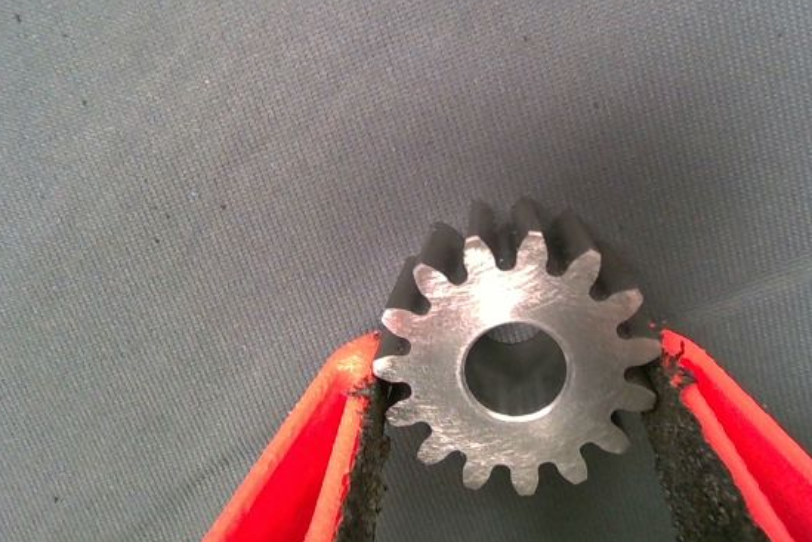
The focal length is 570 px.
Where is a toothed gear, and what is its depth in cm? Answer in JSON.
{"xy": [543, 295], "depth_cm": 7.8}
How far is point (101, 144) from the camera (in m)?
0.10
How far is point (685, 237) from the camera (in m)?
0.10
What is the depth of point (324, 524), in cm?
6.1
